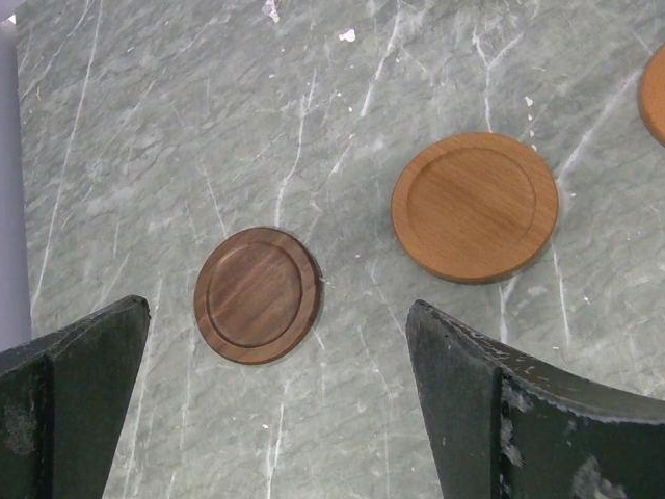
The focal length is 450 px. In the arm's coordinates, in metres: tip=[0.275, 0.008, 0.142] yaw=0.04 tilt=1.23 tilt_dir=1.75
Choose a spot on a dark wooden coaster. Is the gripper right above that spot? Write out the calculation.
Dark wooden coaster: at (259, 283)
Where the gripper would land: (364, 347)
Gap right in the image ≈ -0.066 m
Gap up in the image ≈ 0.043 m
Image right, in the arm's axes = (cos(yaw), sin(yaw)) = (cos(0.04), sin(0.04)) = (0.999, 0.040)
Image up, in the arm's axes = (-sin(yaw), cos(yaw)) = (-0.040, 0.999)
Move = gap right · image right + gap up · image up = -0.066 · (0.999, 0.040) + 0.043 · (-0.040, 0.999) = (-0.068, 0.040) m
New position = tip + move = (0.275, 0.008) + (-0.068, 0.040) = (0.207, 0.048) m
Length of the move = √((-0.068)² + 0.040²) = 0.079 m
Lined up (within 0.02 m)? 0.079 ≥ 0.02, so no
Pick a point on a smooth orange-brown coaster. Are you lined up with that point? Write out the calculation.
Smooth orange-brown coaster: at (476, 189)
Where the gripper would land: (364, 347)
Gap right in the image ≈ 0.070 m
Gap up in the image ≈ 0.085 m
Image right, in the arm's axes = (cos(yaw), sin(yaw)) = (cos(0.04), sin(0.04)) = (0.999, 0.040)
Image up, in the arm's axes = (-sin(yaw), cos(yaw)) = (-0.040, 0.999)
Move = gap right · image right + gap up · image up = 0.070 · (0.999, 0.040) + 0.085 · (-0.040, 0.999) = (0.067, 0.088) m
New position = tip + move = (0.275, 0.008) + (0.067, 0.088) = (0.342, 0.096) m
Length of the move = √(0.067² + 0.088²) = 0.111 m
Lined up (within 0.02 m)? 0.111 ≥ 0.02, so no
